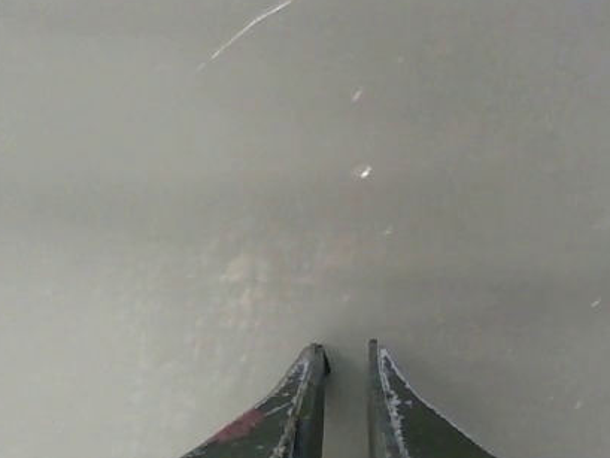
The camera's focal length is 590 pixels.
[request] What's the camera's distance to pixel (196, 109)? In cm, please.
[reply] 16.3
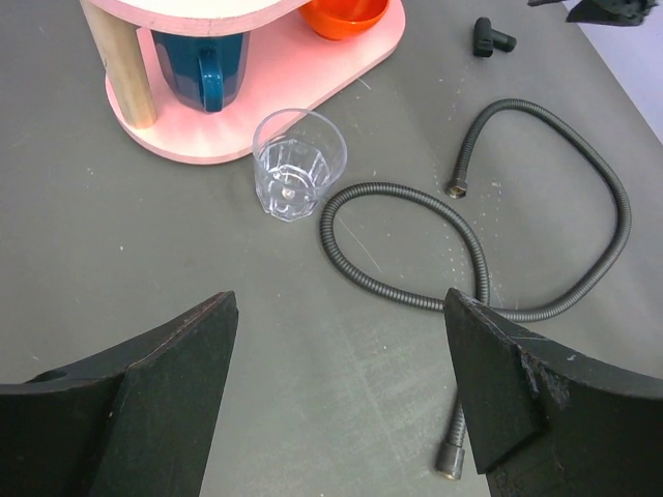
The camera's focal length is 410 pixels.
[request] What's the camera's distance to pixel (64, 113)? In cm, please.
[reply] 40.7
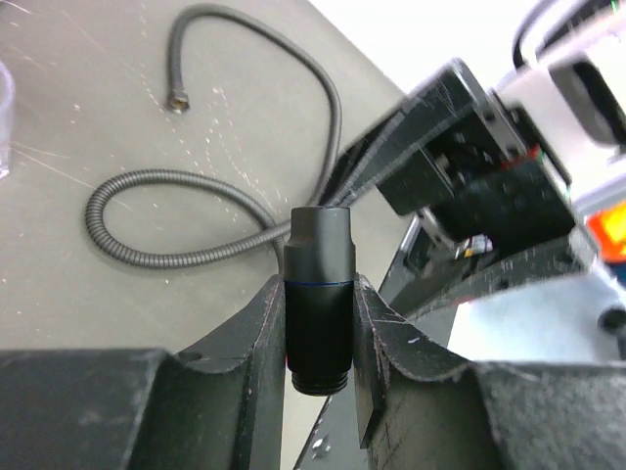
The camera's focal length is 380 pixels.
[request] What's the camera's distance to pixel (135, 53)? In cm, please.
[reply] 43.8
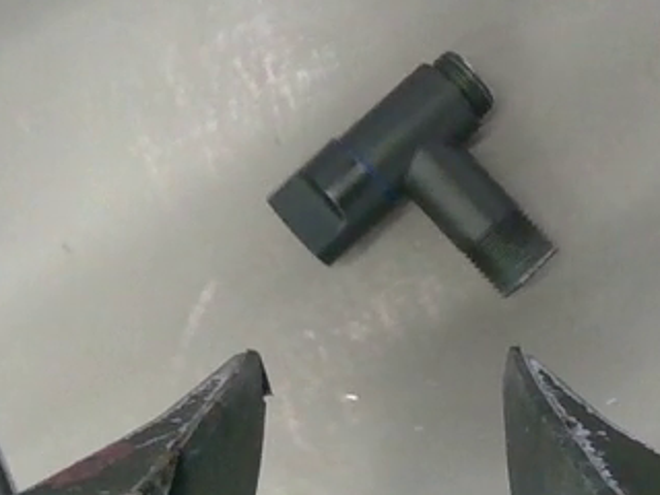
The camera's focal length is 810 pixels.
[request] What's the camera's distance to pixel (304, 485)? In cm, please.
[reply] 22.8
